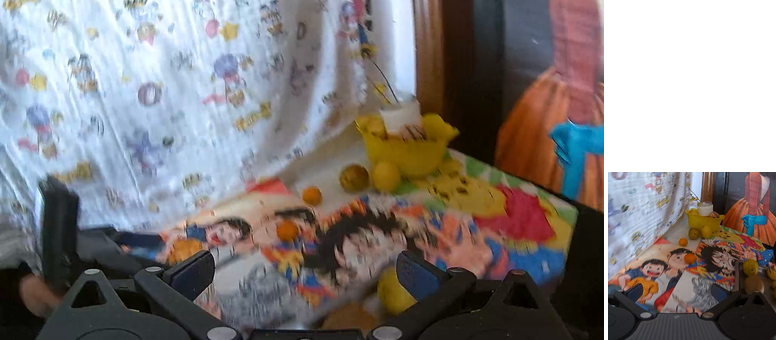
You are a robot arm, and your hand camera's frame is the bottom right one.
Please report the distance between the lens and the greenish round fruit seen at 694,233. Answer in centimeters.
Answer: 43.0 centimeters
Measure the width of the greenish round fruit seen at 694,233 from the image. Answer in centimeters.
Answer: 5.2 centimeters
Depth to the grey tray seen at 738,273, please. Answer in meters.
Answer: 0.268 meters
